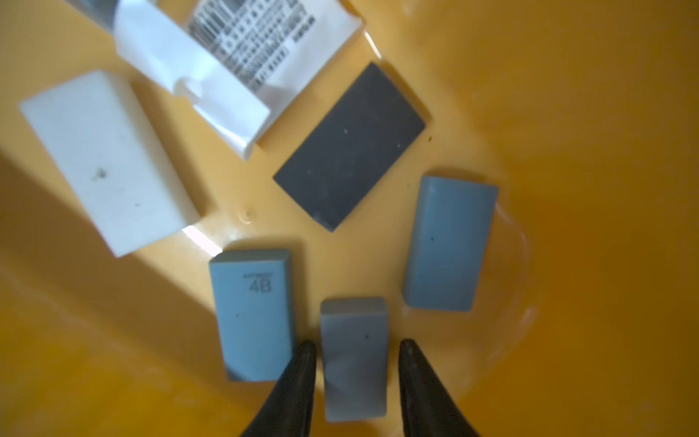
Question: Do you know how far the fingertips are from the grey-blue eraser (mm)?
Answer: about 8 mm

